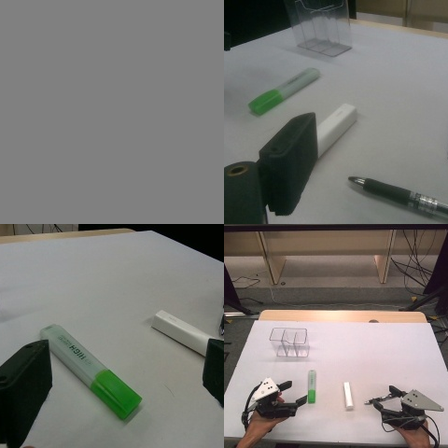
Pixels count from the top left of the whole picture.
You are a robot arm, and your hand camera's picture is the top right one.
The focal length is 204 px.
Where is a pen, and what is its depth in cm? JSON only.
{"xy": [410, 196], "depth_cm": 16.0}
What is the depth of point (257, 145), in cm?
22.9
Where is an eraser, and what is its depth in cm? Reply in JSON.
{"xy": [336, 127], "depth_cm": 21.4}
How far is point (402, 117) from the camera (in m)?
0.25
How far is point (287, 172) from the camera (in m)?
0.07
